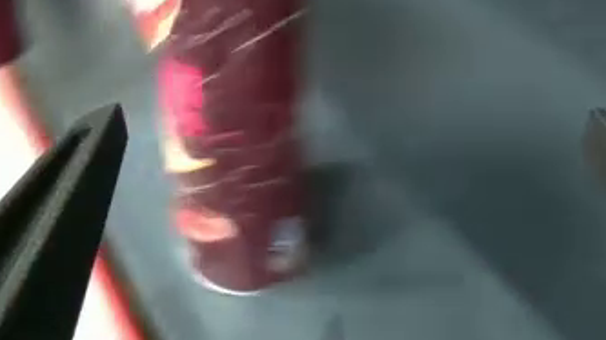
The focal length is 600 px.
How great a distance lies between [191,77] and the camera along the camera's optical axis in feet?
0.579

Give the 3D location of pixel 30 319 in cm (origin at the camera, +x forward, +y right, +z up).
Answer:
(8.2, -3.7, -2.0)

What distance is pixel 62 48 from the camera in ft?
1.302

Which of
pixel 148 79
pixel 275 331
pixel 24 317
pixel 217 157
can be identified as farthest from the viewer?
pixel 148 79

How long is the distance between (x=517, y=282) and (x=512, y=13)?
199 millimetres

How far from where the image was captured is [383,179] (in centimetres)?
32.5

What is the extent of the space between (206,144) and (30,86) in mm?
233

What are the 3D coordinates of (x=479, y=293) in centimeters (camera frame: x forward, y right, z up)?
(28.2, 8.5, -5.8)

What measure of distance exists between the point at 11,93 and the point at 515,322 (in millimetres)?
327

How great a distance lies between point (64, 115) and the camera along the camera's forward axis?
1.173 feet

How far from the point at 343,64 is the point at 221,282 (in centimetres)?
18.2

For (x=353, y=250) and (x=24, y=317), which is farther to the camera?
(x=353, y=250)

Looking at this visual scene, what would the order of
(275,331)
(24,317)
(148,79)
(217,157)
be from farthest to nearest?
(148,79) → (275,331) → (217,157) → (24,317)

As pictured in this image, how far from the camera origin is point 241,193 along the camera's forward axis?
0.708ft

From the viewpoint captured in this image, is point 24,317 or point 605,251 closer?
point 24,317

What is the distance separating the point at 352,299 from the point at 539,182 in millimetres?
126

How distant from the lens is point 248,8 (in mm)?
161

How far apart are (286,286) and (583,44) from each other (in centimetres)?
23.4

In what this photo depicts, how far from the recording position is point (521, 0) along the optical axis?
38.4cm

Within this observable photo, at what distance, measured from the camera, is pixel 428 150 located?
33.8 cm

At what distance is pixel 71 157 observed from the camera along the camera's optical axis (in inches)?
4.11

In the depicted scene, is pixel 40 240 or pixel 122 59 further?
pixel 122 59

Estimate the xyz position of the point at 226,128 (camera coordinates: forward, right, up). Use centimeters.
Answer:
(19.1, -2.4, 1.4)
